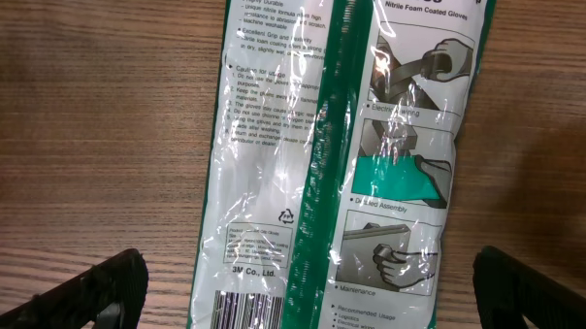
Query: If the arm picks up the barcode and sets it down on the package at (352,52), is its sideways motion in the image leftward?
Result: No
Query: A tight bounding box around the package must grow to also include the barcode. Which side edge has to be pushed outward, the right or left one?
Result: Left
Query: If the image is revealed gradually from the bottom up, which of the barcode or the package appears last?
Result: The package
